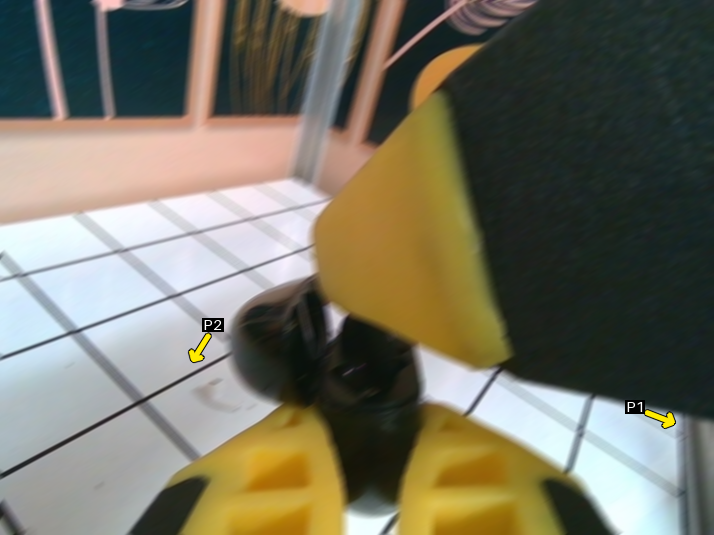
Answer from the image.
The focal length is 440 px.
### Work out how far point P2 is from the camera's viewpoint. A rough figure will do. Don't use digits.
Thirty-nine centimetres

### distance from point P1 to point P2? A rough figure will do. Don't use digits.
Fifty-four centimetres

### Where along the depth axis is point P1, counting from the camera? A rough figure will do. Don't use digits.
Fifty-one centimetres

